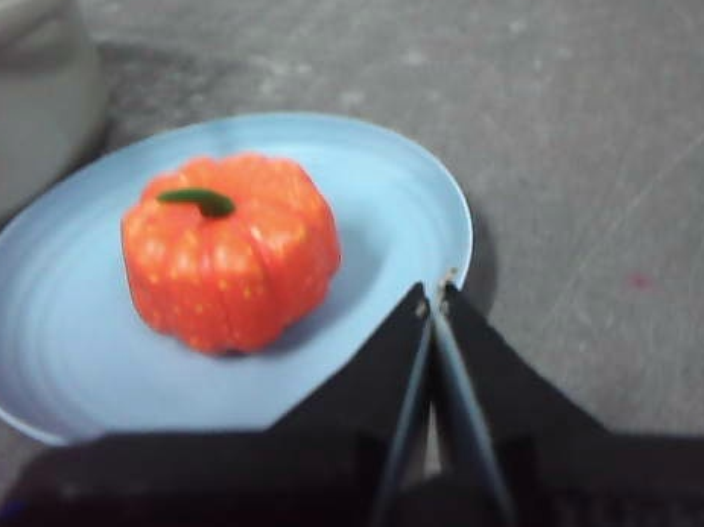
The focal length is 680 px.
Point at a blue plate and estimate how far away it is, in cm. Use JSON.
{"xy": [61, 356], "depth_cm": 26.5}
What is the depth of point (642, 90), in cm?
41.6
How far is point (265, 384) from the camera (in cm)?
25.3
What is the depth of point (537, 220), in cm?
32.4
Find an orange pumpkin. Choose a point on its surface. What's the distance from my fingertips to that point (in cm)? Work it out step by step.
Where the fingertips would meet: at (432, 300), depth ≈ 13.4 cm
Orange pumpkin: at (230, 239), depth ≈ 23.9 cm
Ahead = object depth - fingertip depth = 23.9 - 13.4 = 10.5 cm
Right of the fingertips ≈ -7.1 cm
Down from the fingertips ≈ -0.1 cm
Distance = √(ahead² + right² + down²) = √(10.5² + (-7.1)² + (-0.1)²) = 12.7 cm
